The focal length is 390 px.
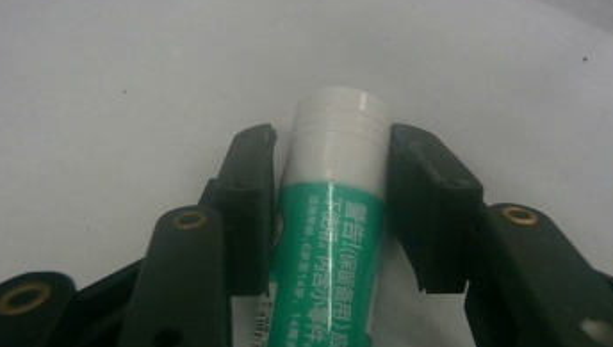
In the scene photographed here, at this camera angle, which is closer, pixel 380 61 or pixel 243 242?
pixel 243 242

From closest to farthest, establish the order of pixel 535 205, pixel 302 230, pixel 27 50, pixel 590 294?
pixel 590 294 < pixel 302 230 < pixel 535 205 < pixel 27 50

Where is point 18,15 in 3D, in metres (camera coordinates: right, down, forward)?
(-0.102, -0.056, 0.134)

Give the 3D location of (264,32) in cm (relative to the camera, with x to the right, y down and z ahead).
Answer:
(-1.4, -4.8, 13.1)

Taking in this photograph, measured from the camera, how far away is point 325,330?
0.073m

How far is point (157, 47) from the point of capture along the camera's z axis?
0.129 m

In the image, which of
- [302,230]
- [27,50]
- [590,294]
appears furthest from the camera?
[27,50]

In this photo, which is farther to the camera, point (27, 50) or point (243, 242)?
point (27, 50)

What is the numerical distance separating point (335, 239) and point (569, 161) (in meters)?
0.080

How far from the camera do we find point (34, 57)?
12.7 cm

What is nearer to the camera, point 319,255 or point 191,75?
point 319,255

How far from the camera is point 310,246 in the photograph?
7.9 centimetres

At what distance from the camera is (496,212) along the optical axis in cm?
7.0

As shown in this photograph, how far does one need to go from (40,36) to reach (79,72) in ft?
0.075

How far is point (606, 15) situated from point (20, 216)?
0.657 ft

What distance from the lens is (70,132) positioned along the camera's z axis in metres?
0.116

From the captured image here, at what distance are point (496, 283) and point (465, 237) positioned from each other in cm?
1.1

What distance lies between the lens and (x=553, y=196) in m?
0.109

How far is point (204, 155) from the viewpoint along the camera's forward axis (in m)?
0.113

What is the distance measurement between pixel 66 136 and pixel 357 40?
0.097 metres

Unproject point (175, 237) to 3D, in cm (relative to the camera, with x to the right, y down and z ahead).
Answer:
(-2.1, 1.0, 6.4)

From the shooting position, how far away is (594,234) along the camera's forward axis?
105 mm

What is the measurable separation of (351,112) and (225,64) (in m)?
0.055
